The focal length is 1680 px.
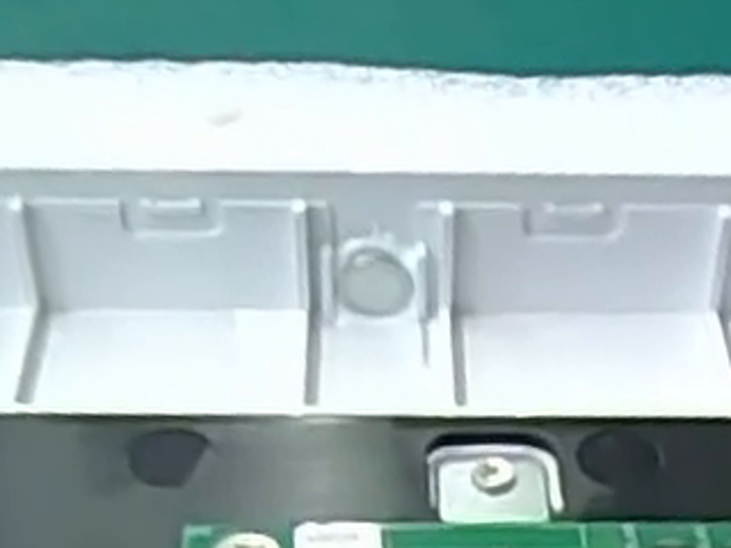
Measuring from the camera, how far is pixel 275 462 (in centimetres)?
15.2

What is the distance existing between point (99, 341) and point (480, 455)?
0.05 m

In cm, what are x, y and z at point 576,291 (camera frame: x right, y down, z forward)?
(2.2, 0.2, 17.7)

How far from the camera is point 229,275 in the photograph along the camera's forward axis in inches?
6.93

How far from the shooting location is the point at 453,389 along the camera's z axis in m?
0.18

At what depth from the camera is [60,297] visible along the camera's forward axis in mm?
177

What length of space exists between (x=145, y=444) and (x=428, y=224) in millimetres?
38

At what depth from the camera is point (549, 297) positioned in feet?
0.58

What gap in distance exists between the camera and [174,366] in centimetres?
18.1

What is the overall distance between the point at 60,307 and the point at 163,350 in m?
0.01

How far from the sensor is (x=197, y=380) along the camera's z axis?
182 mm

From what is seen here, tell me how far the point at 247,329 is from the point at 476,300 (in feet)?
0.08

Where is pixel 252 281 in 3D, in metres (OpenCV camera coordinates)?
(-0.012, 0.001, 0.176)

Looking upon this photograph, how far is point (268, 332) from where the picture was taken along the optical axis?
17.9 cm

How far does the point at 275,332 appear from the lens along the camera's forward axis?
0.18m

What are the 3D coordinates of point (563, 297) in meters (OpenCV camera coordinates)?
(0.021, 0.003, 0.177)

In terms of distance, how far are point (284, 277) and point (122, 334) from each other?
0.02 m

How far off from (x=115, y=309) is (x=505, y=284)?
1.62 inches
